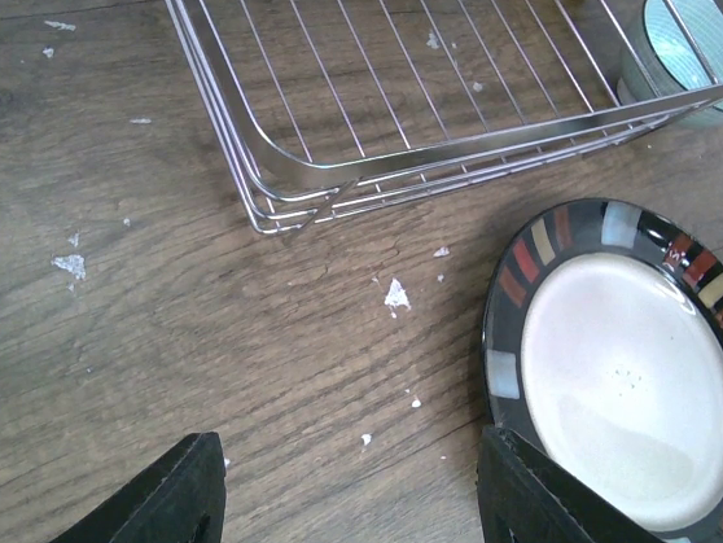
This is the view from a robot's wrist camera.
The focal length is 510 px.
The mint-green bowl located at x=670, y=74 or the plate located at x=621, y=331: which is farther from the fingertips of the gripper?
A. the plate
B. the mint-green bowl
B
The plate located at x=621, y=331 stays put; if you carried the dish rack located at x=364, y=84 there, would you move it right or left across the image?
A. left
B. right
B
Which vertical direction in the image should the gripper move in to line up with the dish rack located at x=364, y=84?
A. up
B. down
A
